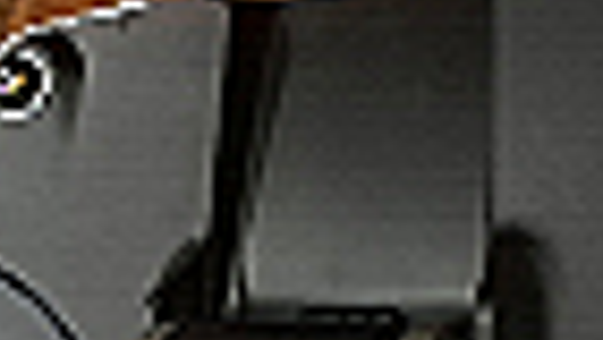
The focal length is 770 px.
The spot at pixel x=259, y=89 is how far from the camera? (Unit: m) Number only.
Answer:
0.559
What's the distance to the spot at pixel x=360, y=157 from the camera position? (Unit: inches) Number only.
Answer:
20.1
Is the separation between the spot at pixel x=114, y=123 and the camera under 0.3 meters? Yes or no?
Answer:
no
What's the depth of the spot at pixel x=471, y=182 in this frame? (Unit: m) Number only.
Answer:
0.465
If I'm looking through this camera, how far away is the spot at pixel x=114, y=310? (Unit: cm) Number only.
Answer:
52.4
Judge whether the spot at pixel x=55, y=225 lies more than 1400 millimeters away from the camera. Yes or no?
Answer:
no
